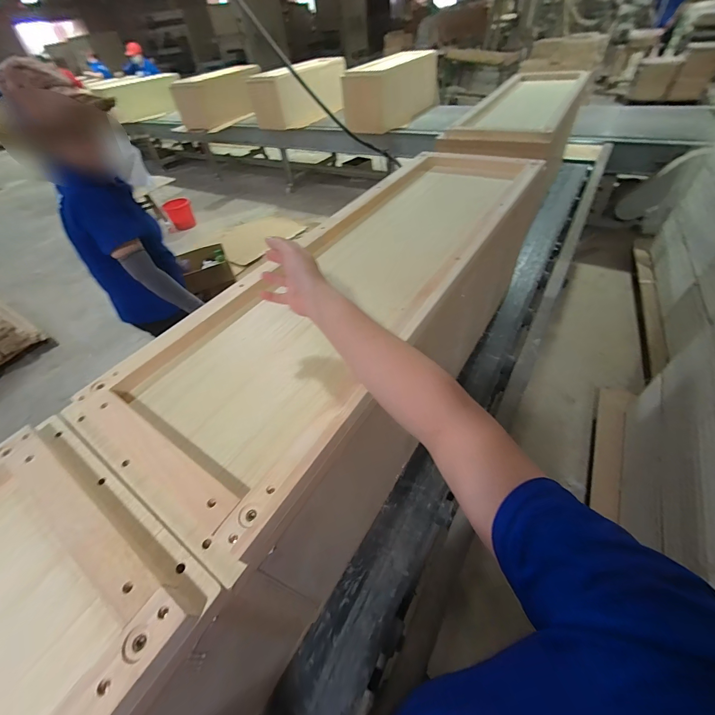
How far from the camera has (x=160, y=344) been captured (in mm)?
542

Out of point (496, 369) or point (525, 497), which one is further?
point (496, 369)

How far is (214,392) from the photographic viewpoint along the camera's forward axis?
1.615ft

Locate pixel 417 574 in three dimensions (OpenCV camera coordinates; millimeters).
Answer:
(117, 424, 624)

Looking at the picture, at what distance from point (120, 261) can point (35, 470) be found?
89.4 centimetres

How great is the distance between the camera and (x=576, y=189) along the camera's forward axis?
1.650 meters

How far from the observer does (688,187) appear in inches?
65.83

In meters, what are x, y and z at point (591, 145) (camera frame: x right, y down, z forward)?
(1.446, -1.311, 1.976)

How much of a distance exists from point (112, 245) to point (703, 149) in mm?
2775

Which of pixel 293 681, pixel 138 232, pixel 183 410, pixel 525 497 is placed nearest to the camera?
pixel 525 497

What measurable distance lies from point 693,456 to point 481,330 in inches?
25.55

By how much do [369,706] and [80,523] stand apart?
549 millimetres

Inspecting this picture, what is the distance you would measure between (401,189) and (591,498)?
4.678 ft

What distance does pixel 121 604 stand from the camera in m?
0.284

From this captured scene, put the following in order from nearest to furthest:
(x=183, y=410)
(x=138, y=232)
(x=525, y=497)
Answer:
(x=525, y=497), (x=183, y=410), (x=138, y=232)

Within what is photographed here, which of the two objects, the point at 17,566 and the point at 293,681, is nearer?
the point at 17,566

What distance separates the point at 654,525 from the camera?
935 millimetres

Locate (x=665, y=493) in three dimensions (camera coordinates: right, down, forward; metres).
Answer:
(0.909, 0.400, 0.941)

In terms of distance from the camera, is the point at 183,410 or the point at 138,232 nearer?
the point at 183,410

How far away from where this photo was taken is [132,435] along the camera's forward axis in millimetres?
408

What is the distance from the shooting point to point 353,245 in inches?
28.26

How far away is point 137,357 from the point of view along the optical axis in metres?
0.521

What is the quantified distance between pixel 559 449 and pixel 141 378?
164.7 centimetres
